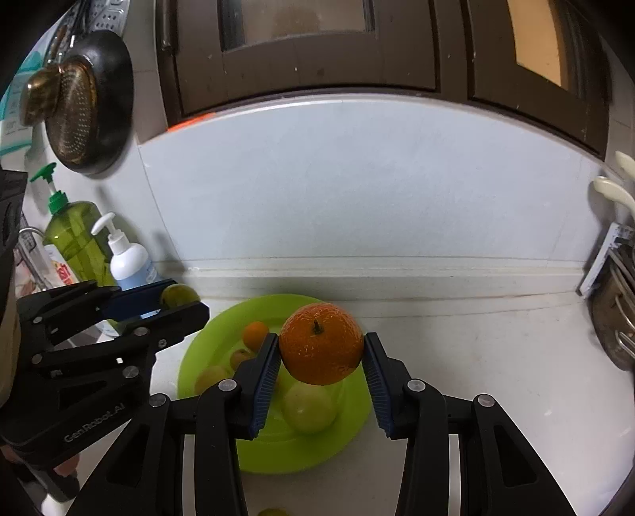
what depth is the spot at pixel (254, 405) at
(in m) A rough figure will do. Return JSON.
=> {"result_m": 0.07}
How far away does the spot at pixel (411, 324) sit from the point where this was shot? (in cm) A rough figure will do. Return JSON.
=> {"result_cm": 29}
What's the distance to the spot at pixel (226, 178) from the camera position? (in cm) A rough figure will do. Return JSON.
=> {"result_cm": 25}
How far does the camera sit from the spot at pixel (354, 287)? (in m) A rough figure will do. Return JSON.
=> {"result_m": 0.32}
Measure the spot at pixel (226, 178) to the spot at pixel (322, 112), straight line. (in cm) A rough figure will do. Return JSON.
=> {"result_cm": 13}
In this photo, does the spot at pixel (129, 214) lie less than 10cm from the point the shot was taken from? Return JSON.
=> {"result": false}
